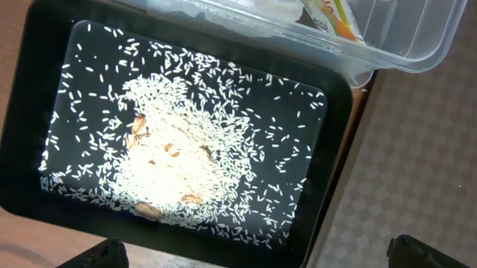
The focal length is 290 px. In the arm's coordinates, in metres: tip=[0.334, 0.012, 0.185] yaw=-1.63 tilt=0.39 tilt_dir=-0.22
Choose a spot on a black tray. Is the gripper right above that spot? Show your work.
Black tray: at (60, 8)
Going straight down, the gripper lands at: (241, 168)
Error right in the image ≈ -0.154 m
Error up in the image ≈ 0.138 m
Image right, in the arm's axes = (cos(yaw), sin(yaw)) = (cos(-1.63), sin(-1.63)) = (-0.059, -0.998)
Image up, in the arm's axes = (-sin(yaw), cos(yaw)) = (0.998, -0.059)
Move = error right × image right + error up × image up = -0.154 × (-0.059, -0.998) + 0.138 × (0.998, -0.059) = (0.147, 0.146) m
New position = tip + move = (0.334, 0.012) + (0.147, 0.146) = (0.481, 0.158) m
Distance to move = √(0.147² + 0.146²) = 0.207 m
Lined up (within 0.02 m)? 0.207 ≥ 0.02, so no
